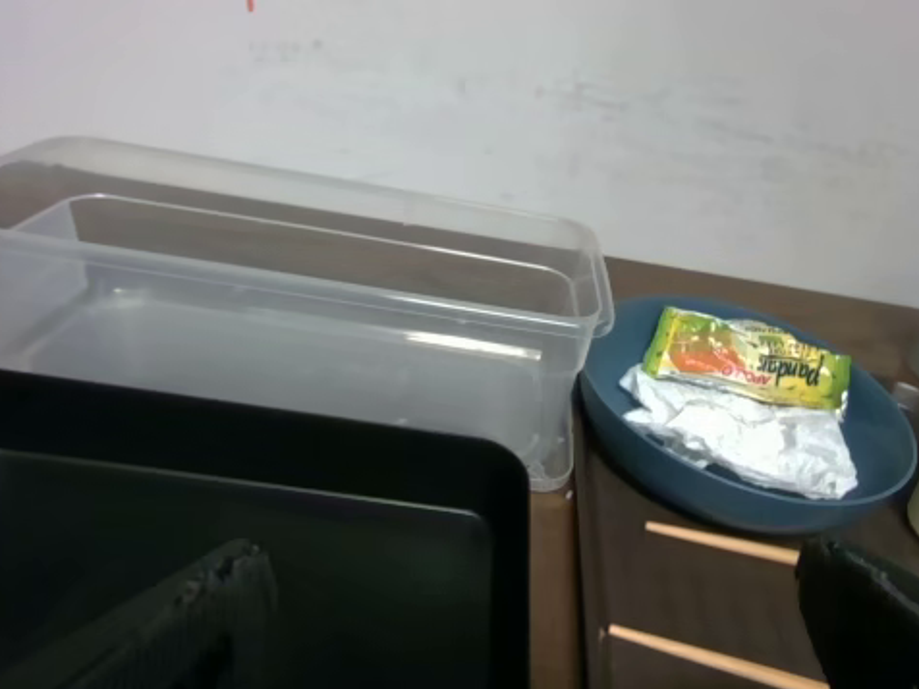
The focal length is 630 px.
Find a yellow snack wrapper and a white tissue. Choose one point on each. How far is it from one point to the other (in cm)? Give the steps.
Yellow snack wrapper: pixel (740, 356), depth ≈ 43.9 cm
White tissue: pixel (773, 442), depth ≈ 37.3 cm
Gap in the image plane ≈ 5.1 cm
Depth gap = 43.9 − 37.3 = 6.6 cm
Straight-line distance = √(gap in the image plane² + depth gap²) = √(5.1² + 6.6²) = 8.3 cm
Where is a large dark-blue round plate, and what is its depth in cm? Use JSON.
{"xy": [709, 493], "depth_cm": 31.2}
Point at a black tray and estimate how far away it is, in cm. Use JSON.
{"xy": [87, 483], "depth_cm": 28.9}
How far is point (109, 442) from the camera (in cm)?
29.7
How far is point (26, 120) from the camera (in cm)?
56.7
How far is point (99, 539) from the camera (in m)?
0.266
